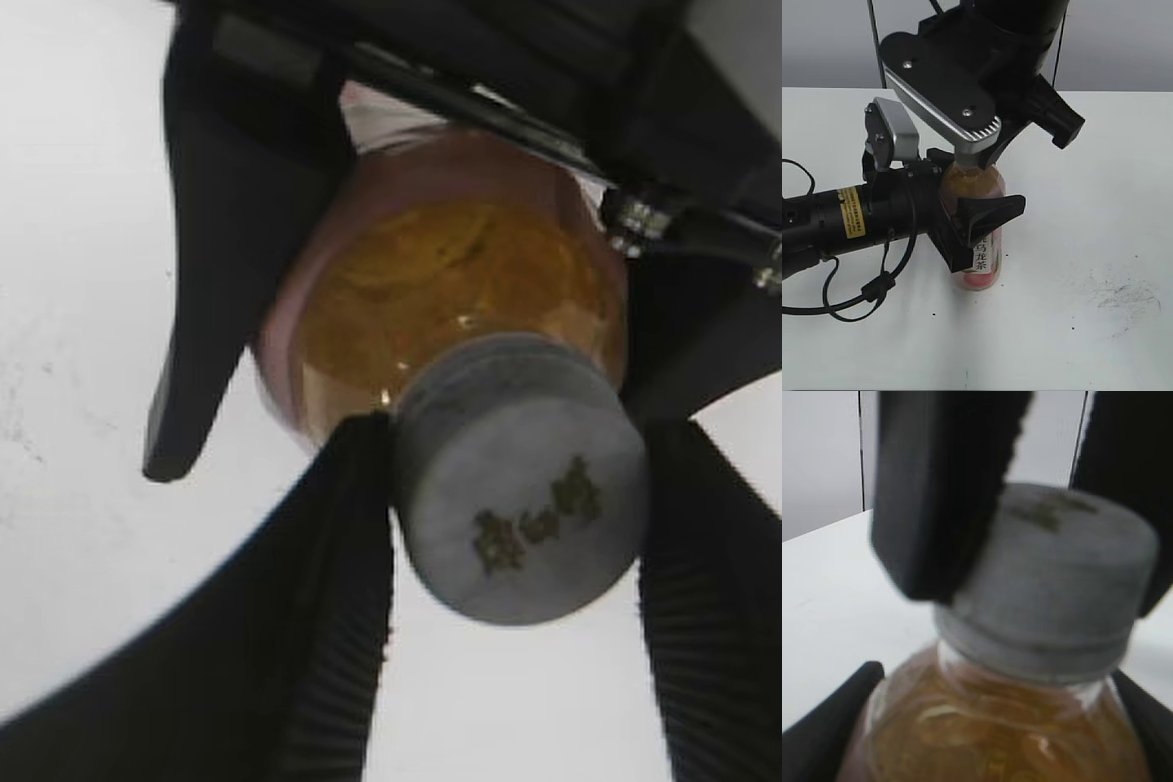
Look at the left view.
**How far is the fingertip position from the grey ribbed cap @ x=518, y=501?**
0.020 m

